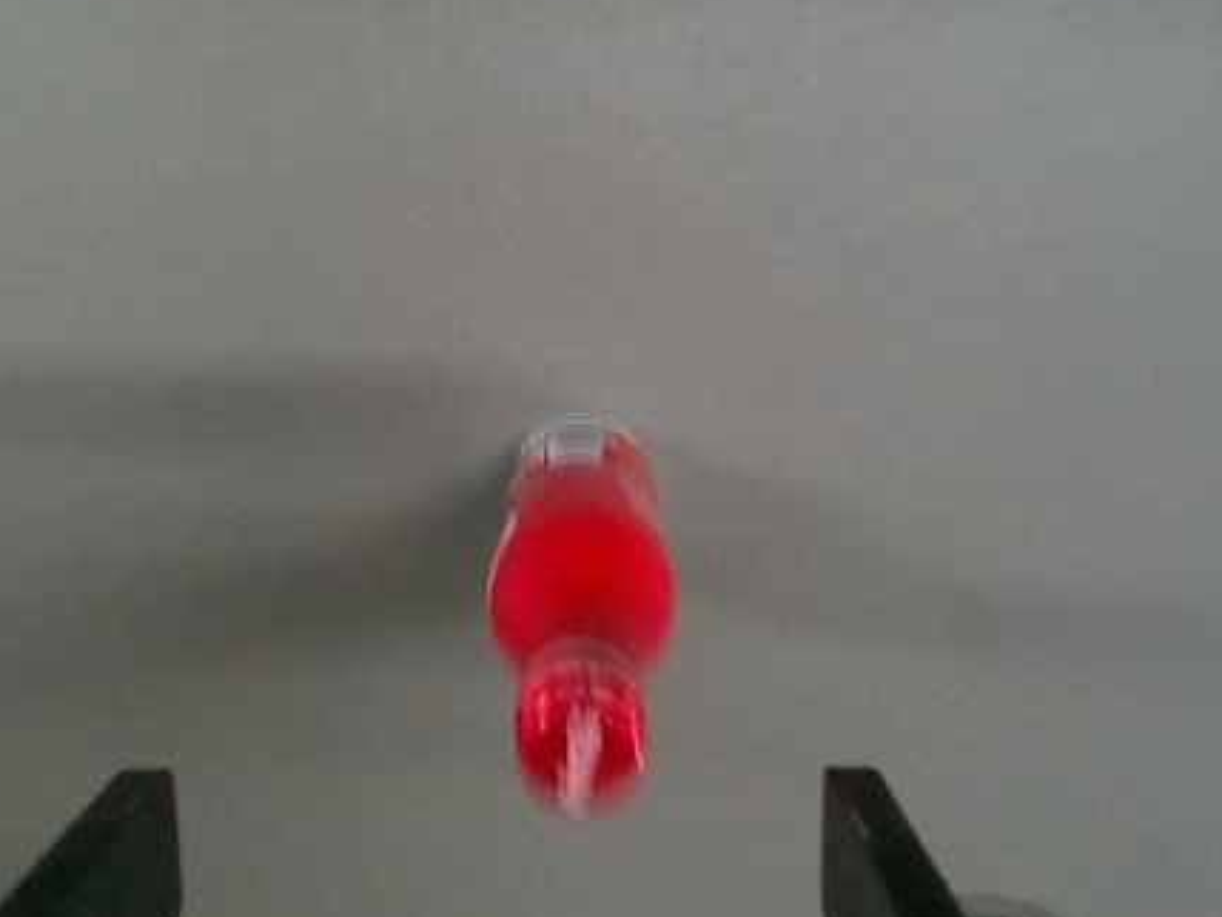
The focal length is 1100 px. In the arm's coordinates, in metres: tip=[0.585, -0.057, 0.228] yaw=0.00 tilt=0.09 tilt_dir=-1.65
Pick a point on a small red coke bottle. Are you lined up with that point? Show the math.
Small red coke bottle: at (585, 582)
Going straight down, the gripper lands at: (535, 425)
Gap right in the image ≈ 0.015 m
Gap up in the image ≈ -0.009 m
Image right, in the arm's axes = (cos(yaw), sin(yaw)) = (cos(0.00), sin(0.00)) = (1.000, 0.000)
Image up, in the arm's axes = (-sin(yaw), cos(yaw)) = (0.000, 1.000)
Move = gap right × image right + gap up × image up = 0.015 × (1.000, 0.000) + (-0.009) × (0.000, 1.000) = (0.015, -0.009) m
Target = tip + move = (0.585, -0.057) + (0.015, -0.009) = (0.600, -0.066) m
Length of the move = √(0.015² + (-0.009)²) = 0.017 m
Lined up (within 0.02 m)? 0.017 < 0.02, so yes
